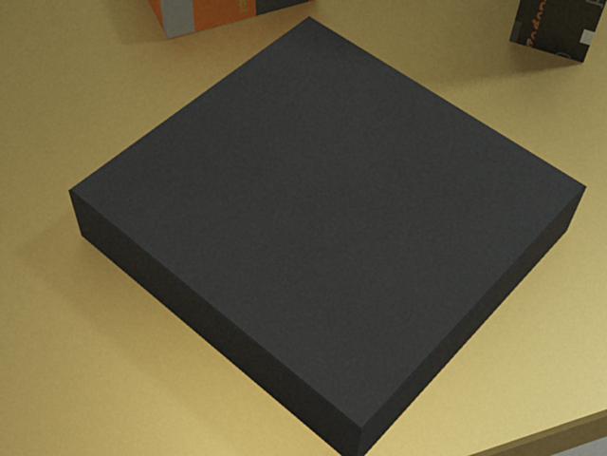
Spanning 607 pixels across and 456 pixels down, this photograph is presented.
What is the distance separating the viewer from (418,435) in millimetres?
340

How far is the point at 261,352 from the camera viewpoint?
12.84 inches

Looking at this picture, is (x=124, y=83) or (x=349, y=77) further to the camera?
(x=124, y=83)

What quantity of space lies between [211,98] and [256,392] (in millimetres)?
132

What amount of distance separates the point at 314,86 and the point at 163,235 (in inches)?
4.05

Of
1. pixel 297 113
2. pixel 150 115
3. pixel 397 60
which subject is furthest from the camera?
pixel 397 60

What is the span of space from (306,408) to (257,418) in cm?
2.4

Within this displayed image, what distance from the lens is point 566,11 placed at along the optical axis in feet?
1.462

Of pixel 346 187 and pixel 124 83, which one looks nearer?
pixel 346 187

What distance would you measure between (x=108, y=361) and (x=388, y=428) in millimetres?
113

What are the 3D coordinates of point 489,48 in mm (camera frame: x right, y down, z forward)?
(98, -94, 470)

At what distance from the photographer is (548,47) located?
0.466 metres

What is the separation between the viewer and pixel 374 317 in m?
0.332

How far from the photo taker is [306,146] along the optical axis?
382 millimetres

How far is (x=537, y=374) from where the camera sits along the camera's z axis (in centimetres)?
35.7

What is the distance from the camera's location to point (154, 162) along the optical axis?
374 mm

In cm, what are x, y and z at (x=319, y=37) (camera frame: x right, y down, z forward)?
(0.7, -9.0, 42.3)
